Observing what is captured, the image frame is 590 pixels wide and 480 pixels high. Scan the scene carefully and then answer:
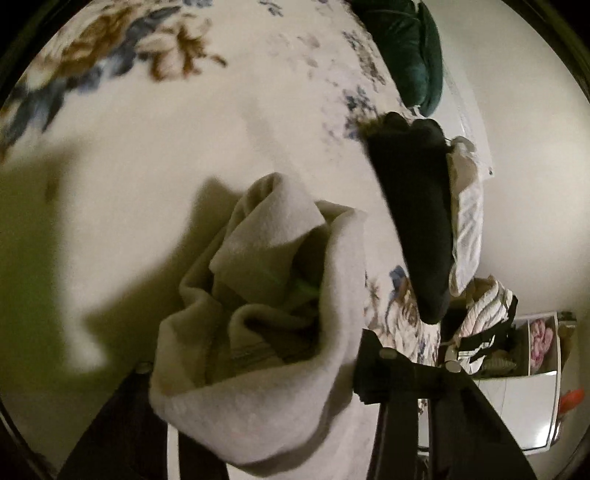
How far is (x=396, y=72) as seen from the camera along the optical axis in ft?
1.804

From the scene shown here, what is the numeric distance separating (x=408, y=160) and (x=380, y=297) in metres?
0.169

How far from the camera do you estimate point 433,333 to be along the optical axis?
0.423 metres

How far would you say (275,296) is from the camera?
8.6 centimetres

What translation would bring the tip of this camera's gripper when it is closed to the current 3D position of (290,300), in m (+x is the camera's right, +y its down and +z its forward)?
(-0.001, -0.015, -0.044)

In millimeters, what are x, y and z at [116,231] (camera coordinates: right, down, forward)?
(-67, -7, 66)

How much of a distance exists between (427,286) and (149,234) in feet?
1.171

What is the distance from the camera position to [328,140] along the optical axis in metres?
0.180

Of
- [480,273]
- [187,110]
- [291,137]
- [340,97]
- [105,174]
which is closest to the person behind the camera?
[105,174]

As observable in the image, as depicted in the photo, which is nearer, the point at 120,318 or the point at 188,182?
the point at 120,318

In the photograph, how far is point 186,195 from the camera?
9.0 centimetres

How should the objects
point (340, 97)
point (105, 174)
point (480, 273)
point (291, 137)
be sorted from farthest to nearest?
1. point (480, 273)
2. point (340, 97)
3. point (291, 137)
4. point (105, 174)

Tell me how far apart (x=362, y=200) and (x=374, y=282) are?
3.23 inches

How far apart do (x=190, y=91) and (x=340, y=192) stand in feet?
0.454

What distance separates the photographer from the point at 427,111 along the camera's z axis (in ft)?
2.344

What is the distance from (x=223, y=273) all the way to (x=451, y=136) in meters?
1.493

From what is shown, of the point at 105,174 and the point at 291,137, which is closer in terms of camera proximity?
the point at 105,174

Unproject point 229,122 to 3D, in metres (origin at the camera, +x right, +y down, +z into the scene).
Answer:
(-0.035, -0.070, 0.108)

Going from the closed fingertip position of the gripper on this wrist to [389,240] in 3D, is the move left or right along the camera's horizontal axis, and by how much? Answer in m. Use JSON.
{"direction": "right", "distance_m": 0.115}

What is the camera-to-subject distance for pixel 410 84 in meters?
0.558

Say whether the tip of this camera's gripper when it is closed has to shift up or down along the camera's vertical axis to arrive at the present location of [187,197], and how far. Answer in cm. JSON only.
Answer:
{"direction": "up", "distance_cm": 5.7}

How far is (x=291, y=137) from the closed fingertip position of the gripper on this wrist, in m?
0.113

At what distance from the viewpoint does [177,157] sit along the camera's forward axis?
3.39 inches

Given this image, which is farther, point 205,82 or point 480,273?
point 480,273

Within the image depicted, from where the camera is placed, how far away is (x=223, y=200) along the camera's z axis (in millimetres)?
104

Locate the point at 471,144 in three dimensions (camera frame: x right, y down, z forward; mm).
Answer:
(251, -146, 218)

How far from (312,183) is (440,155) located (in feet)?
0.626
